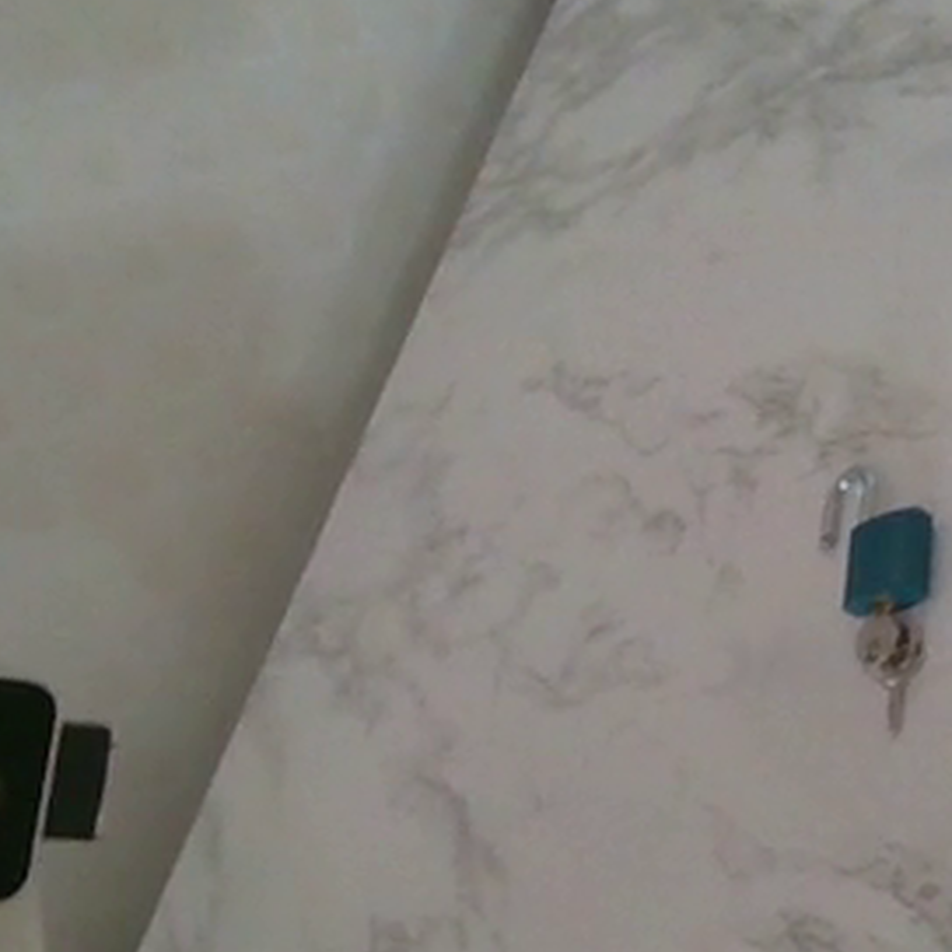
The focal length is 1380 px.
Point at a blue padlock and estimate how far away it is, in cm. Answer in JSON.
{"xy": [890, 547], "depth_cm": 36.4}
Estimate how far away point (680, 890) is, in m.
0.39
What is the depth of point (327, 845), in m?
0.56
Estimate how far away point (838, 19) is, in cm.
49.7
